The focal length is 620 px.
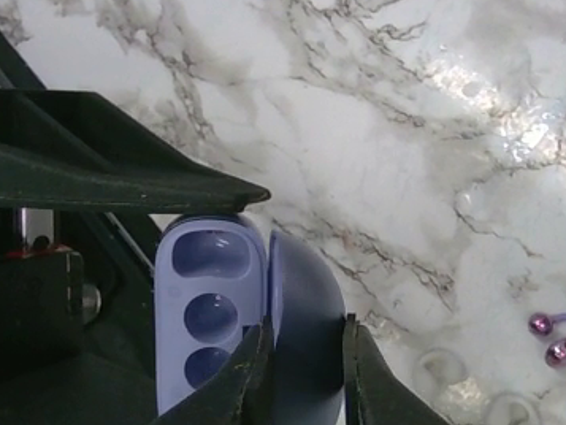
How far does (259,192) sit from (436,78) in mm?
235

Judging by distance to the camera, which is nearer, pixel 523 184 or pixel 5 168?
pixel 5 168

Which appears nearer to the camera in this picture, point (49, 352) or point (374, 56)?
point (49, 352)

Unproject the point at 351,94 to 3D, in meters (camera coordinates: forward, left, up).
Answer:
(0.386, -0.042, 0.072)

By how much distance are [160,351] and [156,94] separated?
0.35 metres

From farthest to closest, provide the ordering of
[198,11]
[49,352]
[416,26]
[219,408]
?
1. [198,11]
2. [416,26]
3. [49,352]
4. [219,408]

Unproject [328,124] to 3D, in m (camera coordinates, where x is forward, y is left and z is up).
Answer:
(0.391, -0.029, 0.054)

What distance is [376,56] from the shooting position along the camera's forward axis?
0.38 m

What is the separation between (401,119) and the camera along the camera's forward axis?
0.37 metres

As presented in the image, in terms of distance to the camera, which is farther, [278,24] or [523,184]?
[278,24]

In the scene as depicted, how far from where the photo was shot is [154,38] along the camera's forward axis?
48.3cm

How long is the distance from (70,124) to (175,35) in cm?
30.3

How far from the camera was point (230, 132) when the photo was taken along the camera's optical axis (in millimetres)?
431

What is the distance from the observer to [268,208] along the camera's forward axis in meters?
0.41

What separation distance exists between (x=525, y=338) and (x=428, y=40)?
0.18m

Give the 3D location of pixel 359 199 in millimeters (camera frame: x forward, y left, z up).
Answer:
(372, -46, 8)

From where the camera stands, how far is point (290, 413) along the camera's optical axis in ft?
0.45

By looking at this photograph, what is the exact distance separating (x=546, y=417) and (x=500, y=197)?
0.382 feet

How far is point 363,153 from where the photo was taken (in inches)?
14.77

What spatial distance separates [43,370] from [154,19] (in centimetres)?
34.1

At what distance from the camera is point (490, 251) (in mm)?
325

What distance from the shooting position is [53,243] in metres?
0.21

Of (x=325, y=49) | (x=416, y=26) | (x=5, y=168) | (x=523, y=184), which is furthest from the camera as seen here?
(x=325, y=49)
